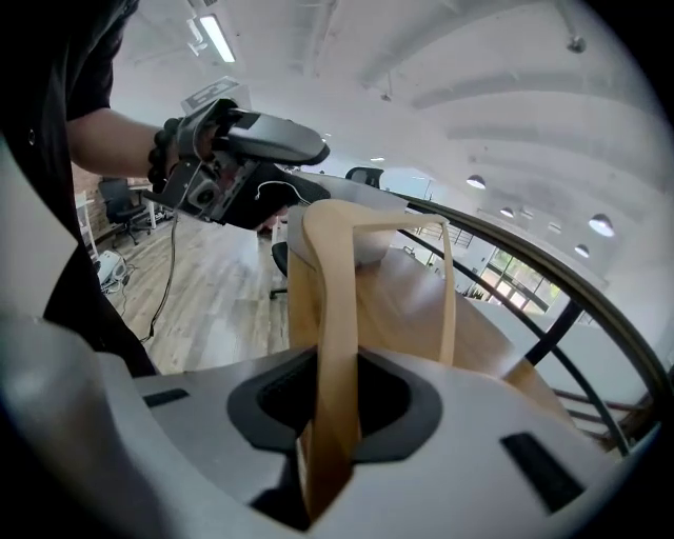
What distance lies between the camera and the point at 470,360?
9.71 inches

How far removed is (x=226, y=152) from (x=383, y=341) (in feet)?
1.09

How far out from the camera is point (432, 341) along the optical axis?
28.0 cm

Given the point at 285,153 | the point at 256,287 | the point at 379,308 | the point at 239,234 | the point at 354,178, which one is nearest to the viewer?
the point at 285,153

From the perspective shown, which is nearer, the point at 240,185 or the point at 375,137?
the point at 240,185

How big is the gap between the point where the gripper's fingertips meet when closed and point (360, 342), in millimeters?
167

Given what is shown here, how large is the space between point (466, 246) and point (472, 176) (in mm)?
4414

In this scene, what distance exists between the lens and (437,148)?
3.58 meters

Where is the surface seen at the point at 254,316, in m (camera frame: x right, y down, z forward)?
(-0.620, 0.379, 1.090)

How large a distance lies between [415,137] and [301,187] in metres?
5.16

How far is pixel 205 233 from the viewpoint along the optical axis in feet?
6.66

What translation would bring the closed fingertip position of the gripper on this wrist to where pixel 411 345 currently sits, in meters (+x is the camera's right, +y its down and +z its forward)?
(0.145, 0.095, 0.154)

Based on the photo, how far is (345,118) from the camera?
2.93 m

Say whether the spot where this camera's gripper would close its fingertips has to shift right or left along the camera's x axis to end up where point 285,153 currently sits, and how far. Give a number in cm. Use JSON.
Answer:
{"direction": "left", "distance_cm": 2.8}

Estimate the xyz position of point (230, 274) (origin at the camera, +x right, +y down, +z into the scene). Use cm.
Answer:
(-106.7, 8.1, 141.7)

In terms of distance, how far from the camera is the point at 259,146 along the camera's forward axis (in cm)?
9.2

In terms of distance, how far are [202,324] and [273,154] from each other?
127.5 centimetres

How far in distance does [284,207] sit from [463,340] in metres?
0.46

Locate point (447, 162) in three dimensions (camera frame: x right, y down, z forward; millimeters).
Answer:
(3456, -3246, 3850)

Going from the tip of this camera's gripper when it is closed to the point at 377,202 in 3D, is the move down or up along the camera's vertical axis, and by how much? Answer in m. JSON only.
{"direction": "up", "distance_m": 0.212}

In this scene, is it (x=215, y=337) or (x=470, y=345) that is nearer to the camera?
(x=470, y=345)

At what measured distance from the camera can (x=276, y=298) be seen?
1.32m

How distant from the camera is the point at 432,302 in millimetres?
412

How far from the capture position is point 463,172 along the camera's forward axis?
4.07 metres

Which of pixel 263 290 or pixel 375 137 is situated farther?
pixel 375 137

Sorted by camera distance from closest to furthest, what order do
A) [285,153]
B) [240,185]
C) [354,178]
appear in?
[285,153]
[240,185]
[354,178]

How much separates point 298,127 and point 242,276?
1646mm
